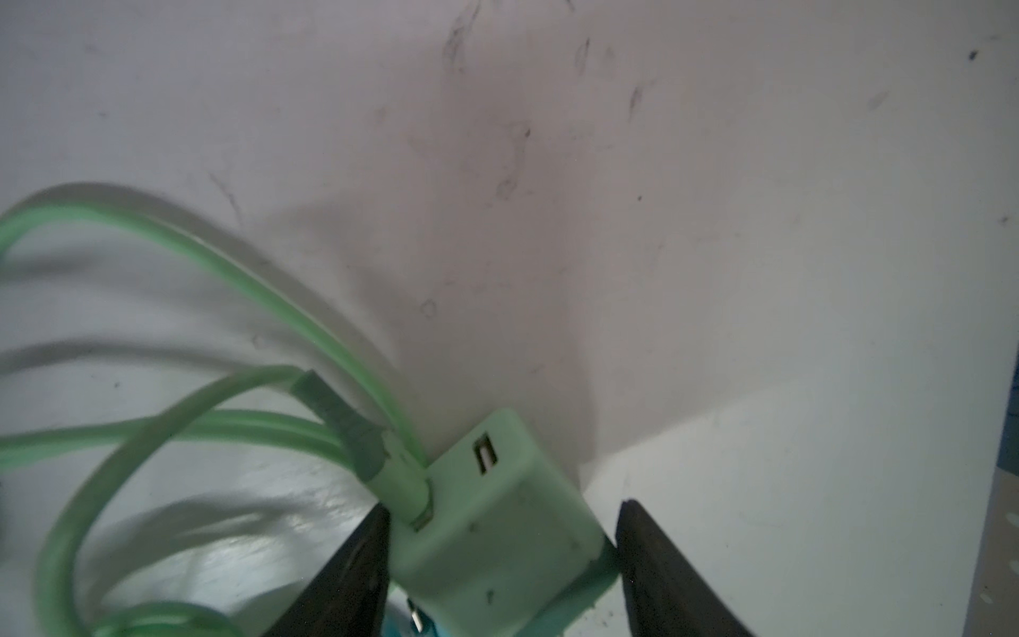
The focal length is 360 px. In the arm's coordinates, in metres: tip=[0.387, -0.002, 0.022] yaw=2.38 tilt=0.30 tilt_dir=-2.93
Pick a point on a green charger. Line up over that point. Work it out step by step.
Green charger: pixel (507, 551)
Spot straight below the gripper: (503, 517)
Error right in the picture ≈ -0.001 m
Error up in the picture ≈ 0.006 m, ignoring height (the point only appears below the landing spot because of the viewpoint)
Picture right, in the arm's axes = (cos(yaw), sin(yaw)) = (cos(2.38), sin(2.38)) = (-0.724, 0.690)
Picture up, in the arm's axes = (-sin(yaw), cos(yaw)) = (-0.690, -0.724)
Move = error right × picture right + error up × picture up = -0.001 × (-0.724, 0.690) + 0.006 × (-0.690, -0.724) = (-0.003, -0.005) m
Target = tip + move = (0.387, -0.002) + (-0.003, -0.005) = (0.384, -0.007) m
Length of the move = √((-0.003)² + (-0.005)²) = 0.006 m
Lined up before the move (within 0.02 m)? 0.006 < 0.02, so yes
